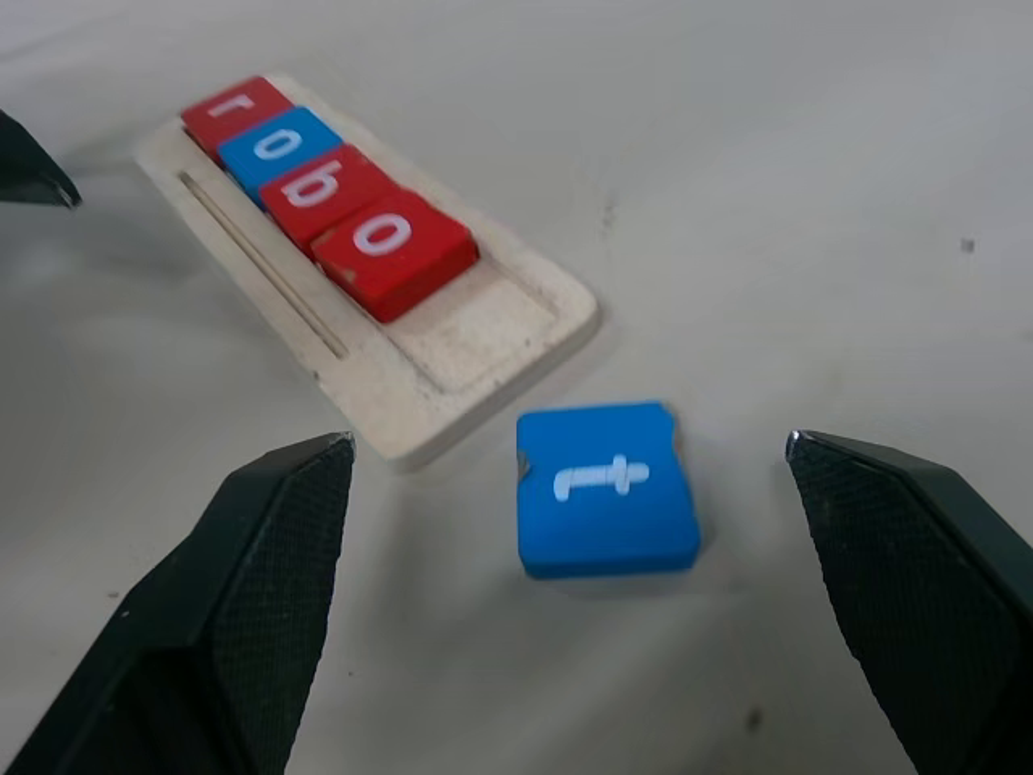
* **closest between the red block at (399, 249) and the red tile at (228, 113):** The red block
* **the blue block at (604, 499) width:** 0.029 m
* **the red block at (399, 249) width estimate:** 0.031 m
